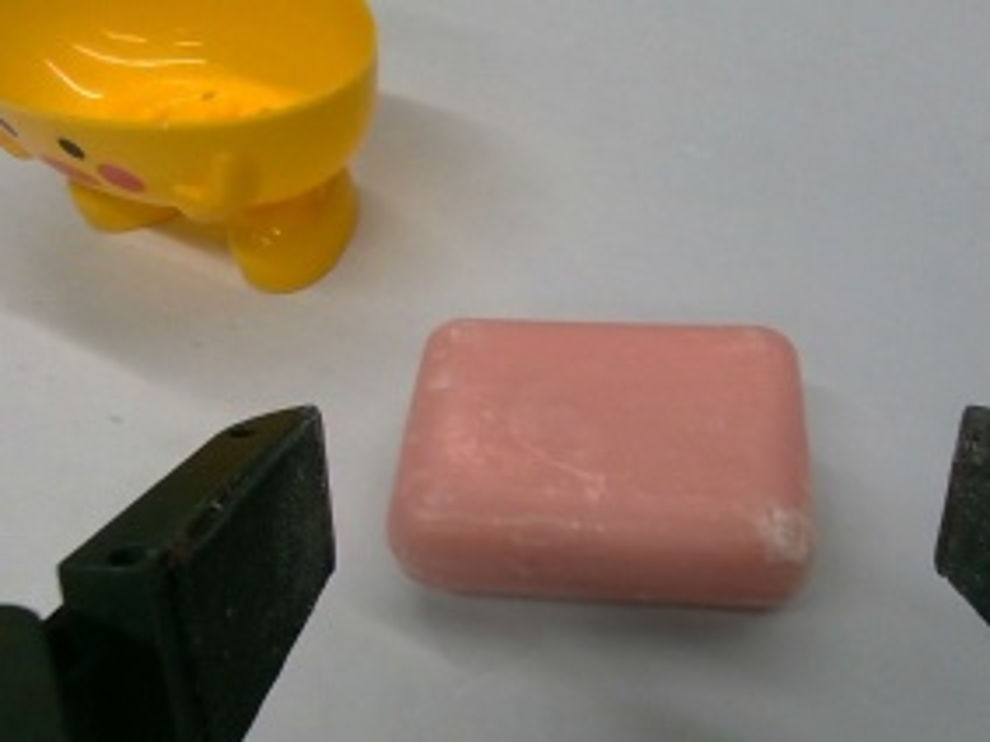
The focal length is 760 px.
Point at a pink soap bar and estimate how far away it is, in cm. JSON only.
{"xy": [603, 481], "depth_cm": 13.4}
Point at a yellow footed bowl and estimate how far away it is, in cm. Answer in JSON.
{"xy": [190, 103], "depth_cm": 21.2}
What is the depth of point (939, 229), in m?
0.203
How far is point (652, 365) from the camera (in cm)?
14.7
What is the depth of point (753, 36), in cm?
25.6
